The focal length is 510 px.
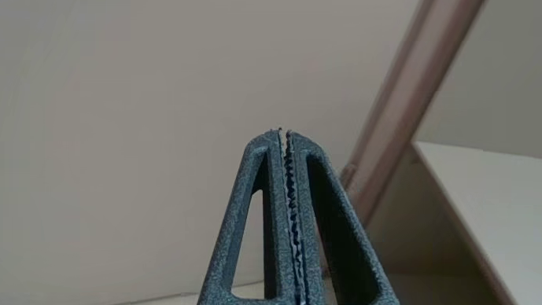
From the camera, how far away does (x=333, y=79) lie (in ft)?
2.519

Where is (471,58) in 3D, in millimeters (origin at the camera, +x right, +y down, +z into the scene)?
(295, -139, 786)

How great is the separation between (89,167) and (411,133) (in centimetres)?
52.0

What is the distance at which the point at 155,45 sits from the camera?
623 mm

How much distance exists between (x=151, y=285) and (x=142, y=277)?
0.032 meters

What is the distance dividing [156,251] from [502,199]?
0.568m

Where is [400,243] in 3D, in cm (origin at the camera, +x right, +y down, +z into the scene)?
(26.2, 18.7, 105.6)

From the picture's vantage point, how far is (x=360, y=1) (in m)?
0.693

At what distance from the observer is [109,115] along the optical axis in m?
0.662

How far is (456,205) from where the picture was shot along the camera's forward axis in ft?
2.544

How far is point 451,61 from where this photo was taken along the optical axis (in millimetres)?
785

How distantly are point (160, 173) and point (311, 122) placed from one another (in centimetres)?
24.7

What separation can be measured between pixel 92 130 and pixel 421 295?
0.764 m

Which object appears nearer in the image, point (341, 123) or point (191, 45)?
point (191, 45)

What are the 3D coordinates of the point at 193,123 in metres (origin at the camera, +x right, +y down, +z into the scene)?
(-0.113, -0.041, 0.721)

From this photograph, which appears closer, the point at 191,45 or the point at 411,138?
the point at 191,45

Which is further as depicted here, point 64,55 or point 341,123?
point 341,123

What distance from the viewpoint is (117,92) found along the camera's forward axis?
644mm

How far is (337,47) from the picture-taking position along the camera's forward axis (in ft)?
2.389

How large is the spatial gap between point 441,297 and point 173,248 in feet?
1.921

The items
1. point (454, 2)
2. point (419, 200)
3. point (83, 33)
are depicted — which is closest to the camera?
point (83, 33)

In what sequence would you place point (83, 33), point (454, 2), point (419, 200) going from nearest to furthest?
point (83, 33) → point (454, 2) → point (419, 200)

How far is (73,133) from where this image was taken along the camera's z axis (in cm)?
65.6
